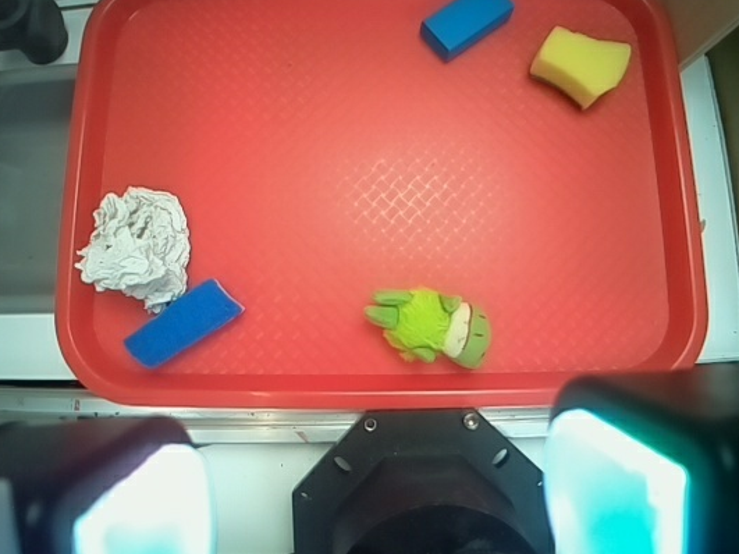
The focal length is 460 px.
Checking: how far is the blue block from my camera right now? A rough figure will do.
12 in
I'd like the distance from the camera to the crumpled white cloth. A rough figure will do.
11 in
Check the length of the longer blue sponge. A rough figure will do.
3 in
0.9 in wide hole, the green plush toy pass or not
Reply YES or NO.
NO
check: width of the longer blue sponge < 2 in? Reply YES or NO.
YES
The green plush toy length? A rough figure will do.
3 in
